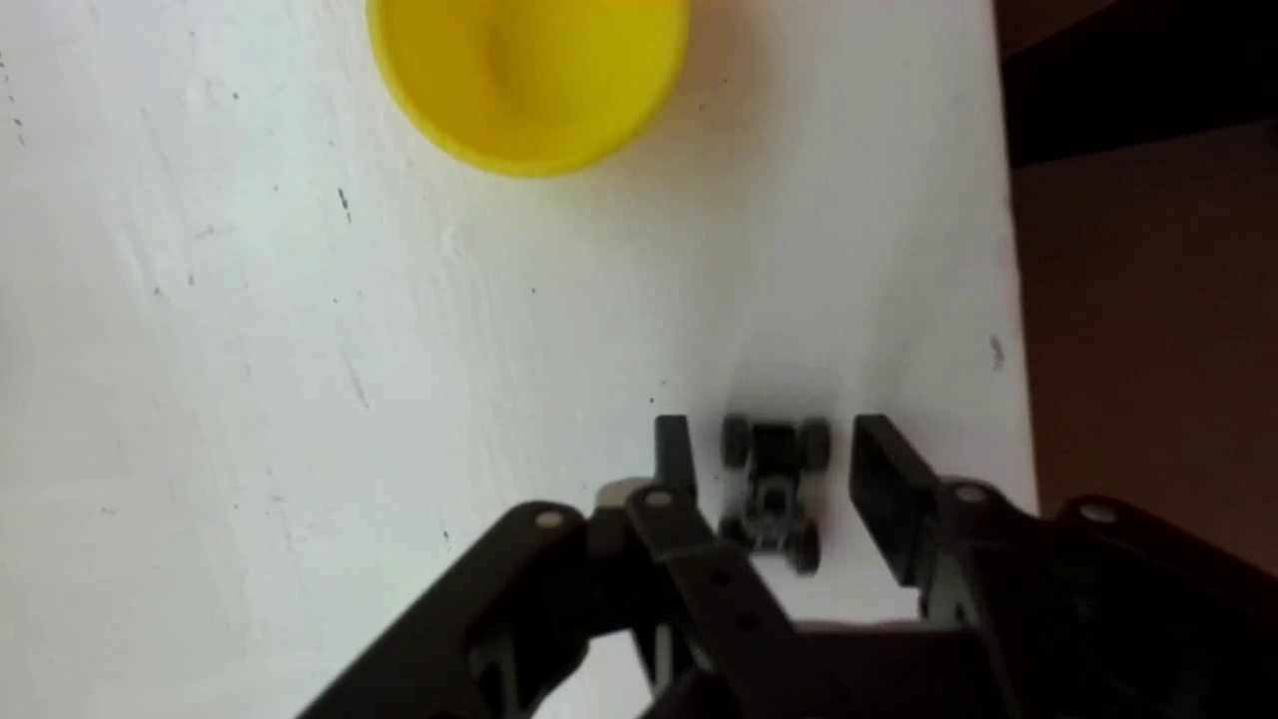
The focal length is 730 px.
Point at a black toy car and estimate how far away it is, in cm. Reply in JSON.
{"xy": [779, 450], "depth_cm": 17.3}
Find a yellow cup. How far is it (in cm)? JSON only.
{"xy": [530, 81], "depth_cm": 16.0}
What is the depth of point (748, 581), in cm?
9.6
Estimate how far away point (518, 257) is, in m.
0.17
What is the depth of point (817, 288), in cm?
17.1
